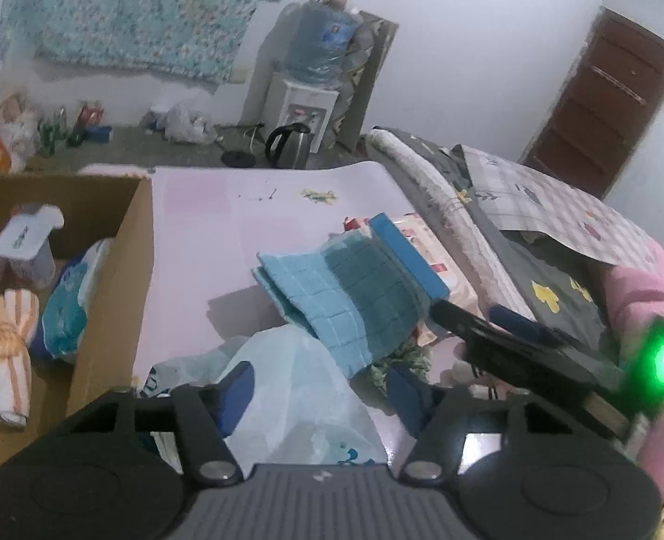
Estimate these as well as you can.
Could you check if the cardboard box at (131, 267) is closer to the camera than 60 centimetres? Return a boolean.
True
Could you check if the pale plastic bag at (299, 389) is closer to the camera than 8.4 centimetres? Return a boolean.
False
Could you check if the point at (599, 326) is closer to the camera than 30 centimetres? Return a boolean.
False
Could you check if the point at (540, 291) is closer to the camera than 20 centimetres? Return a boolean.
False
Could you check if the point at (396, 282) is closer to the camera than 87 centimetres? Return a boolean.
True
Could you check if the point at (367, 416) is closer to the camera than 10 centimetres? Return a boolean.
False
